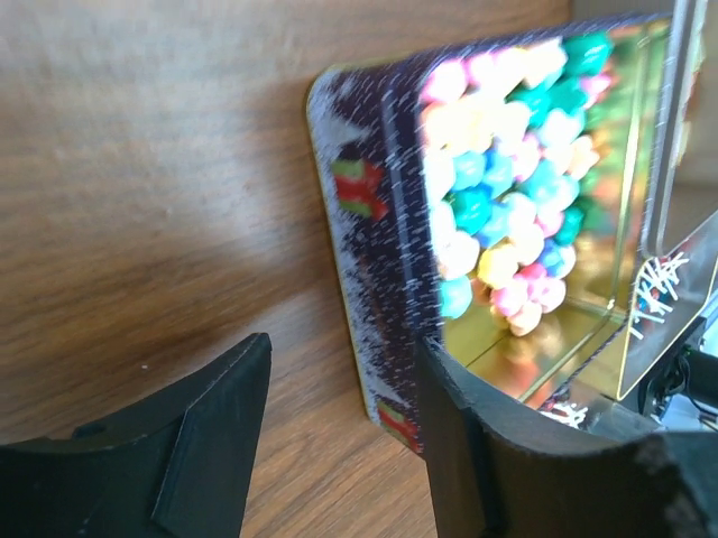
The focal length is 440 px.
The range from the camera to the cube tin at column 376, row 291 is 167 millimetres.
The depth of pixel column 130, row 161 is 126 millimetres.
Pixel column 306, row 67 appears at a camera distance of 152 millimetres.
